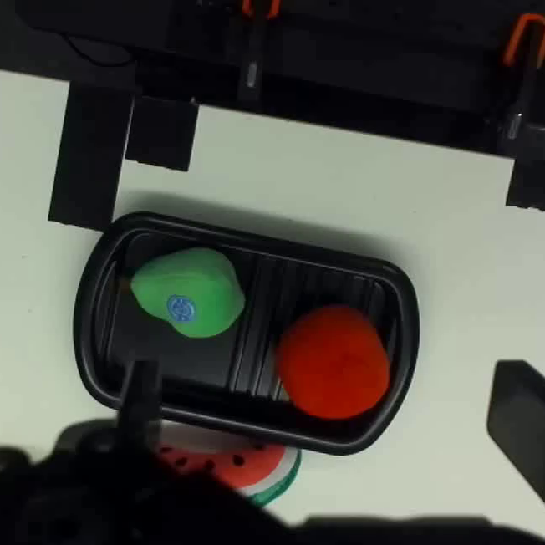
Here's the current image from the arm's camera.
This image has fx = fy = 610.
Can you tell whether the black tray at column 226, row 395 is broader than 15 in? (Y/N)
N
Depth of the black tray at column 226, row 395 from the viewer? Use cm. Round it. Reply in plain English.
In this image, the depth of the black tray at column 226, row 395 is roughly 49 cm.
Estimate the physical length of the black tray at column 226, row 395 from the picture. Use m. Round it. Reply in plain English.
Measured along its longest side, the black tray at column 226, row 395 is about 0.26 m.
